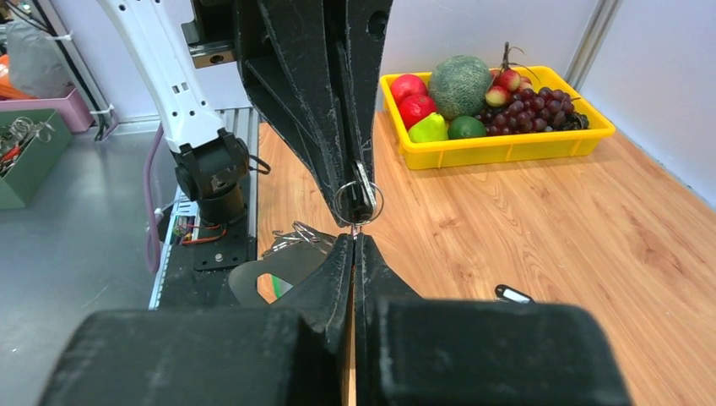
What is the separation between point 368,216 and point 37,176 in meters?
0.684

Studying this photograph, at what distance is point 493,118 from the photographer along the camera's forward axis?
0.646 metres

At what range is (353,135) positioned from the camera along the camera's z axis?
13.6 centimetres

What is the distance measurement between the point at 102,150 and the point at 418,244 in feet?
1.954

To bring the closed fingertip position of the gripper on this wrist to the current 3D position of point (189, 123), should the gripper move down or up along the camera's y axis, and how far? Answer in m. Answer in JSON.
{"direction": "up", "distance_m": 0.107}

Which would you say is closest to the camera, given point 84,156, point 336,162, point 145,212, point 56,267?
point 336,162

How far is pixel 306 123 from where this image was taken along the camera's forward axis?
148 mm

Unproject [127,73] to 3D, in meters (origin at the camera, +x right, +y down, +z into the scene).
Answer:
(-0.422, -0.238, 0.669)

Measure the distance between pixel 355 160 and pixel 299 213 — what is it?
1.418 feet

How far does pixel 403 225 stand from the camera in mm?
545

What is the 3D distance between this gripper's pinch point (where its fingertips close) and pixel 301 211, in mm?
424

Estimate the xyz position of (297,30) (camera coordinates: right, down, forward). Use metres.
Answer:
(-0.017, -0.052, 0.110)

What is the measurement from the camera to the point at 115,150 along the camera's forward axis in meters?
0.664

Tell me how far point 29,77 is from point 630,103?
1144 millimetres

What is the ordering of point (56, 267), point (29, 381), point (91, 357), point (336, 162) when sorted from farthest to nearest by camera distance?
point (56, 267)
point (29, 381)
point (336, 162)
point (91, 357)

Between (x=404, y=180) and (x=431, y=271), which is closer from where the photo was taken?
(x=431, y=271)

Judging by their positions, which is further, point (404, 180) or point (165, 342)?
point (404, 180)

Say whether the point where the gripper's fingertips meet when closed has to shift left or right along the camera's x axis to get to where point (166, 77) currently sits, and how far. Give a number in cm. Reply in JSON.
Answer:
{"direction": "left", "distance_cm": 20.0}

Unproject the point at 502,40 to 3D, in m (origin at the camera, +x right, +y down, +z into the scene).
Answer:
(0.312, -0.337, 0.756)

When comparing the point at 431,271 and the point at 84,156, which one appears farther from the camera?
the point at 84,156

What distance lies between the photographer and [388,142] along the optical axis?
68.8cm

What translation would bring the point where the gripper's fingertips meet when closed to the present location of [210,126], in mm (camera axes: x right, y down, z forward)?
(-167, -107, 284)

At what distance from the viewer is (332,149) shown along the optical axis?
0.443ft

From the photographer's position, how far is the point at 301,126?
0.489 ft

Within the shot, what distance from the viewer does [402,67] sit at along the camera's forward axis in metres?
0.765

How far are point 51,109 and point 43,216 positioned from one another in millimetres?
222

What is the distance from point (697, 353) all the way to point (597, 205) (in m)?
0.234
